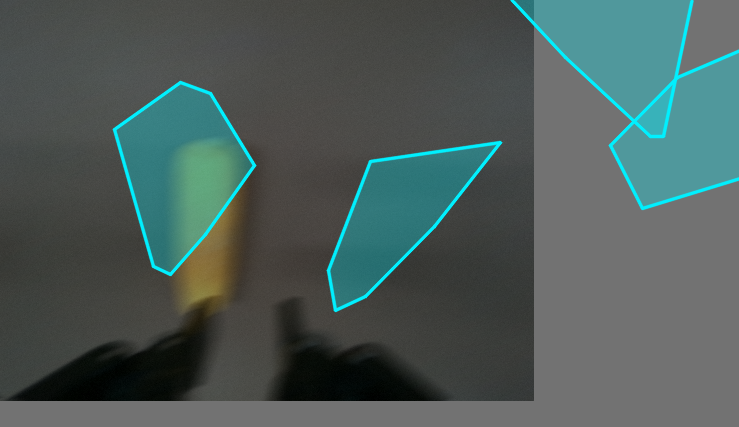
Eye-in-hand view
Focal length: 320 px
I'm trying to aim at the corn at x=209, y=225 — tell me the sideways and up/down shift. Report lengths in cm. left: 4 centimeters and up: 3 centimeters
